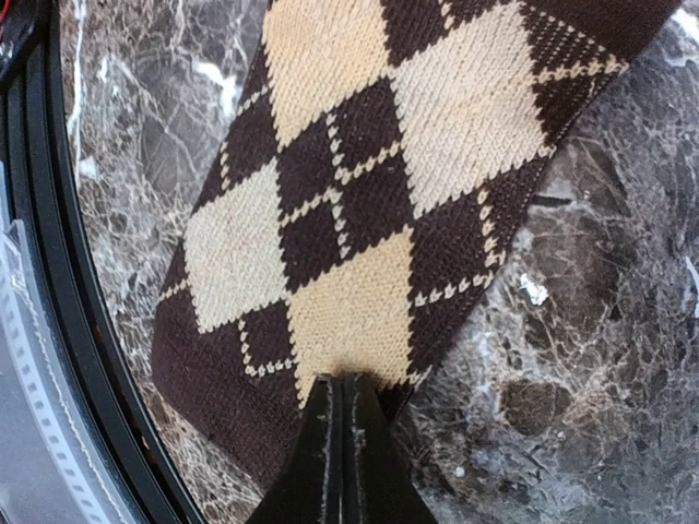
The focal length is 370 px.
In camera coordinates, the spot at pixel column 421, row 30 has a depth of 70 mm.
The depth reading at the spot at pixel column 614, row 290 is 69 mm.
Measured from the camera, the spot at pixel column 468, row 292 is 76 mm away.
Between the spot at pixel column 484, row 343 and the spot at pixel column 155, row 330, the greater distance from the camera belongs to the spot at pixel column 155, row 330.
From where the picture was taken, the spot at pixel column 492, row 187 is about 72 mm away.
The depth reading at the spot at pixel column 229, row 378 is 99 mm.
